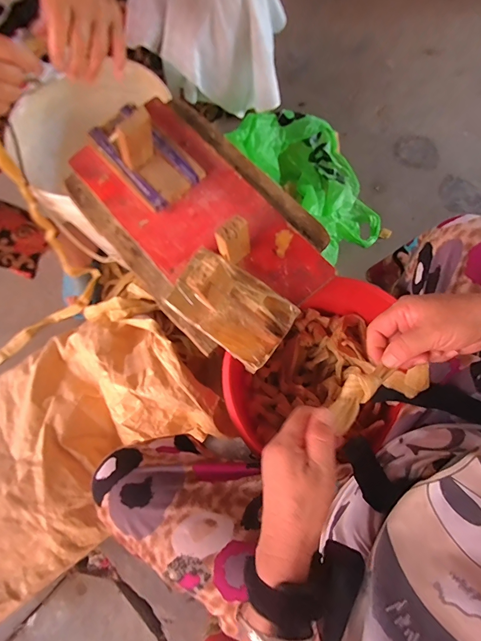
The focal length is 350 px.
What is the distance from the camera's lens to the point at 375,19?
1.12m

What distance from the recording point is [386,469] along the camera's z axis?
35.9 cm

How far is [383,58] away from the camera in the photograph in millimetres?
1030

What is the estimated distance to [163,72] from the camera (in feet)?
2.26

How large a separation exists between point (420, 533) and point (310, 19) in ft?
4.36

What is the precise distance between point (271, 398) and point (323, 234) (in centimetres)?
27.9

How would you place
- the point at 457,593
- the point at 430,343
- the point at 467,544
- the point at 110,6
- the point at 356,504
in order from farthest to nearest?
the point at 110,6, the point at 356,504, the point at 430,343, the point at 467,544, the point at 457,593

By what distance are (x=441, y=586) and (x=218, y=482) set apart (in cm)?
24.2

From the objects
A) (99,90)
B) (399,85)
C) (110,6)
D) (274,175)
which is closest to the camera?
(110,6)

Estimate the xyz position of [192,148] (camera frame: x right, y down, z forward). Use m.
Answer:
(-0.067, -0.243, 0.490)

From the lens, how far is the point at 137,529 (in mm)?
381

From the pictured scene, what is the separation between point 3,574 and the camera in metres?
0.64

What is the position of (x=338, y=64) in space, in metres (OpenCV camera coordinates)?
(0.296, -0.772, 1.047)

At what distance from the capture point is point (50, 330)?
903 millimetres

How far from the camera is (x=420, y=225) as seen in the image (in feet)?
2.91

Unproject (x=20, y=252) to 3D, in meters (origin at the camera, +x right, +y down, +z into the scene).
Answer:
(-0.471, -0.145, 0.743)

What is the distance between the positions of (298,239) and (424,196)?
2.156 ft

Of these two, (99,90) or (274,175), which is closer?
(99,90)

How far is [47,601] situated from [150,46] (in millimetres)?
1158

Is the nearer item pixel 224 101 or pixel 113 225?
pixel 113 225

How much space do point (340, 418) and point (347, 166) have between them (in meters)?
0.77

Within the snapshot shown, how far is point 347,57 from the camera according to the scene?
3.470ft

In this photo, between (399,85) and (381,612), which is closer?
(381,612)
